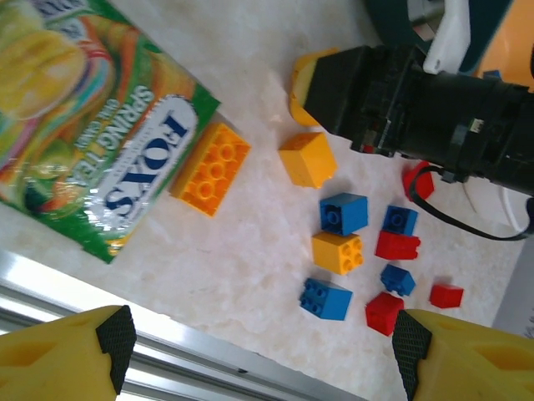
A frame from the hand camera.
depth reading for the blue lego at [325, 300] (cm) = 32.1
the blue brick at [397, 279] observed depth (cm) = 40.4
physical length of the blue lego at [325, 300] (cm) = 4.9
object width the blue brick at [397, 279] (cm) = 2.9
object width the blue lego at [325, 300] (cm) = 3.4
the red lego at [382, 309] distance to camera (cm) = 40.1
